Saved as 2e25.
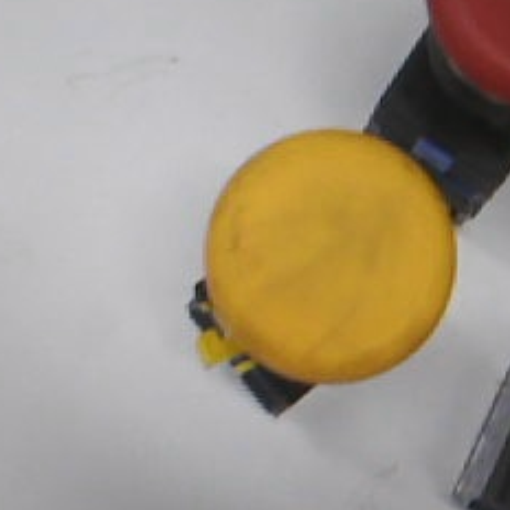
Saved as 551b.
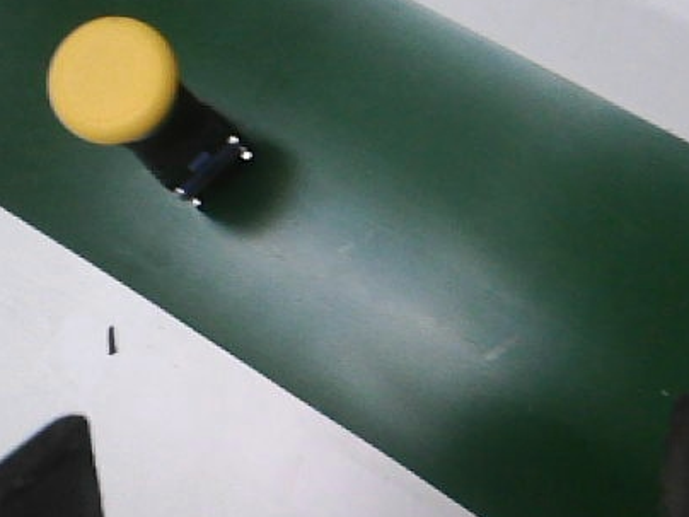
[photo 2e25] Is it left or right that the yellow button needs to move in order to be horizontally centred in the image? left
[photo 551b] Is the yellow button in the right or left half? left
